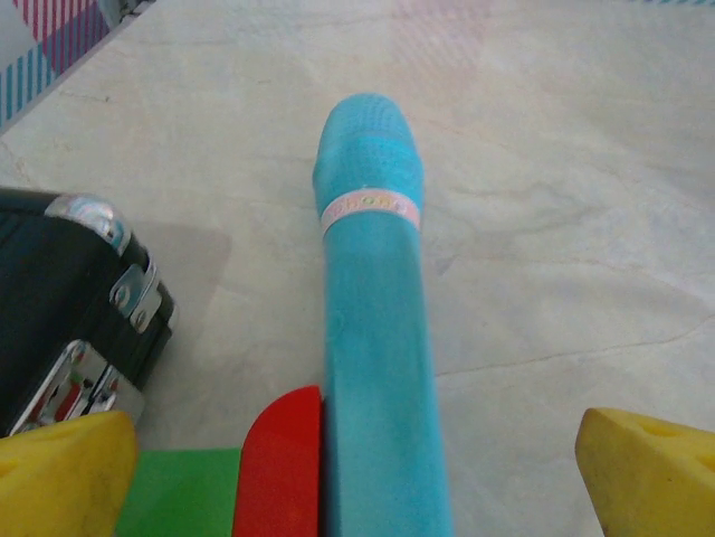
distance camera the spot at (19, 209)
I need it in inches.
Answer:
4.4 in.
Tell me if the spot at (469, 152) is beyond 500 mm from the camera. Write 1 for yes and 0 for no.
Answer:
0
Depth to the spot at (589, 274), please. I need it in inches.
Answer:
7.0 in.
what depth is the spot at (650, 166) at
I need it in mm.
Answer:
218 mm.
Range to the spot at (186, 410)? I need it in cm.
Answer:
14.8 cm.
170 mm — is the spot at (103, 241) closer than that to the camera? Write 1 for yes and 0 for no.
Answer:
1
